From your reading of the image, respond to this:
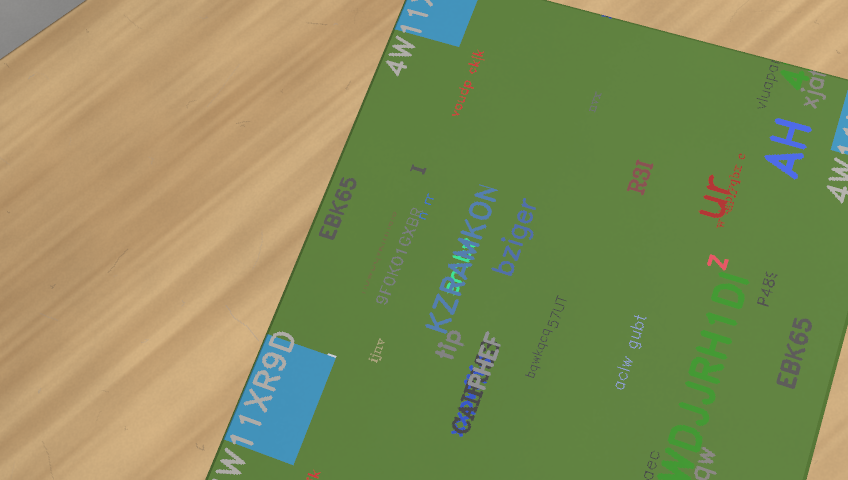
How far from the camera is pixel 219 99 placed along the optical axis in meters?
0.361

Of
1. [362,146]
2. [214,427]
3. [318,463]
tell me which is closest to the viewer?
[318,463]

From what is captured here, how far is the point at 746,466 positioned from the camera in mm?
213

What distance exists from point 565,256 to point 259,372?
0.066 metres

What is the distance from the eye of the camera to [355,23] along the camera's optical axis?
0.365 metres

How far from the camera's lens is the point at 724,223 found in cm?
22.9

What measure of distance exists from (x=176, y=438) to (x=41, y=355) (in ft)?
0.166

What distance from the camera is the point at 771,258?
225mm

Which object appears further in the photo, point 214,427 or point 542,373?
point 214,427

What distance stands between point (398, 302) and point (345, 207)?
2.4 centimetres

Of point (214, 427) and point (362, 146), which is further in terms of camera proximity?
point (214, 427)

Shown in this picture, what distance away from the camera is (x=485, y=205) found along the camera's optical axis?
0.236 m

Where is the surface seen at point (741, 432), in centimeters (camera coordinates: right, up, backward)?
(6.0, -3.7, -21.5)

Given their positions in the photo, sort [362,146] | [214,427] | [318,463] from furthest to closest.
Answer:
1. [214,427]
2. [362,146]
3. [318,463]

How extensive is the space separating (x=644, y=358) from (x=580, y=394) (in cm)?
1.4

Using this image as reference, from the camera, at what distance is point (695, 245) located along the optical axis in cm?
22.8

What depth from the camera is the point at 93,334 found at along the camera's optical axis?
34.0cm

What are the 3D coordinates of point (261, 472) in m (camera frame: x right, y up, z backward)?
(-0.032, -0.046, -0.223)

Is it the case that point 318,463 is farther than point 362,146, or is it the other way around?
point 362,146

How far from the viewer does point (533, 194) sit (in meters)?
0.235

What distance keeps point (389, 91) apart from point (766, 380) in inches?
3.89

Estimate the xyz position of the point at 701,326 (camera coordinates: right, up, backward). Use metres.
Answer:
(0.055, -0.017, -0.222)

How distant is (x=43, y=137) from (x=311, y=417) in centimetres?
18.4
